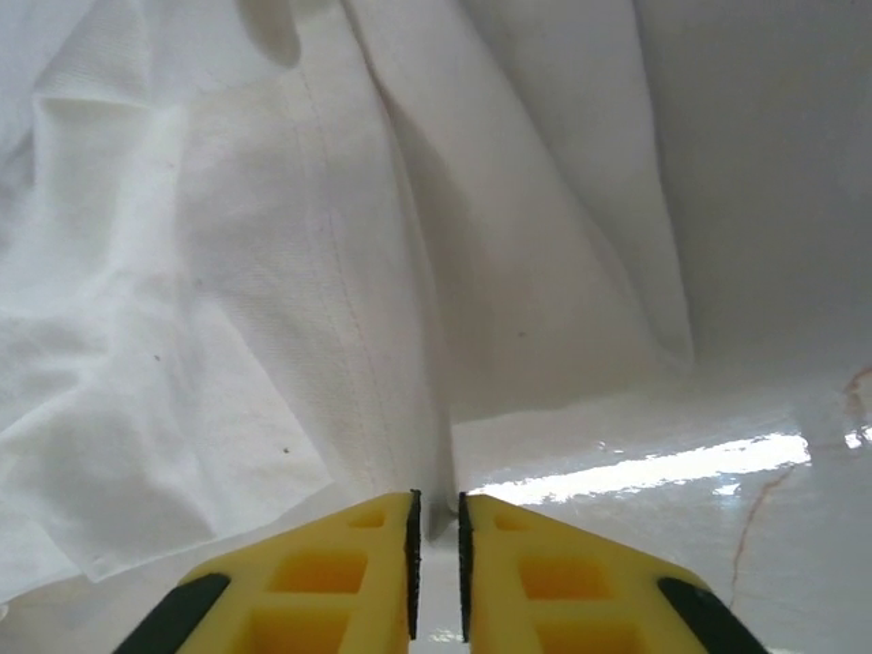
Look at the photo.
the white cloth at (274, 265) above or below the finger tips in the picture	above
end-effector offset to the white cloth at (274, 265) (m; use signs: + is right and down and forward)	-0.040, -0.028, 0.052
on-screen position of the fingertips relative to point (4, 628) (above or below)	above
